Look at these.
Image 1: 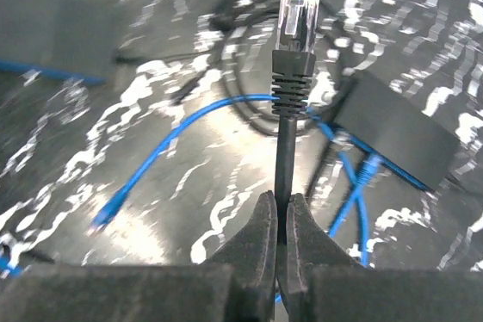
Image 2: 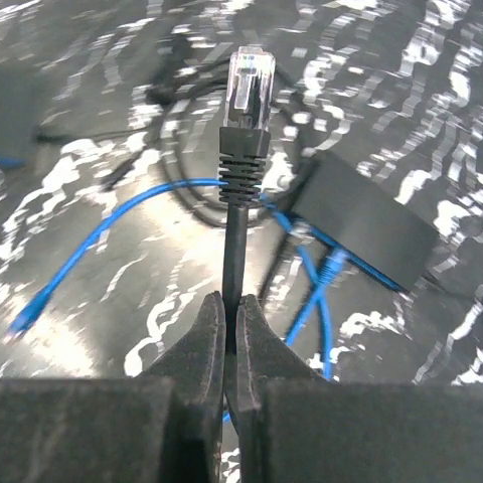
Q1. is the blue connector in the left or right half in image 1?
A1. Left

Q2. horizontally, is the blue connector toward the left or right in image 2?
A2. Left

